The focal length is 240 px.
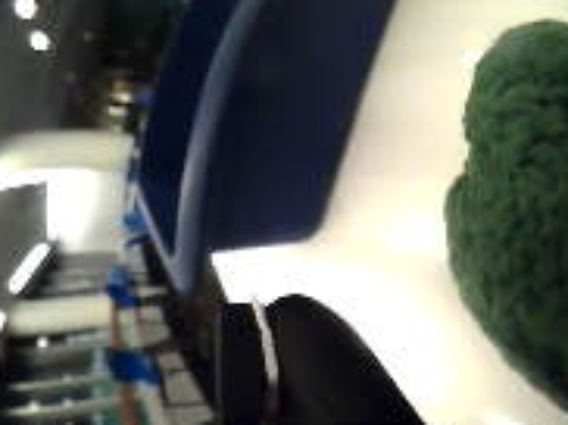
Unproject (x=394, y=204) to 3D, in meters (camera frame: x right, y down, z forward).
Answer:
(0.069, -0.006, 0.142)

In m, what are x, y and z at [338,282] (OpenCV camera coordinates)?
(0.041, 0.053, 0.174)

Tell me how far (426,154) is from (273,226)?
10.1cm

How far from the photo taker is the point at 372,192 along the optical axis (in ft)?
0.504

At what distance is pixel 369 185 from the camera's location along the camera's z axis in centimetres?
15.5

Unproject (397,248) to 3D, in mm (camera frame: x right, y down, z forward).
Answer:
(71, 22, 140)

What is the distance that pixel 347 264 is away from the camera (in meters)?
0.168

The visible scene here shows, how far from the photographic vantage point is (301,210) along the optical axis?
154 mm

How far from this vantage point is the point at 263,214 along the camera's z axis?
136 mm

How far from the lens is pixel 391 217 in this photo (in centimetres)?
14.4

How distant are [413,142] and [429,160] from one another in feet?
0.051

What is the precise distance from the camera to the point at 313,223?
16.7cm

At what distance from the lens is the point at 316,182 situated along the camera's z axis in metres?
0.153

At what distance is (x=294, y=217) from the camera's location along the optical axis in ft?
0.500
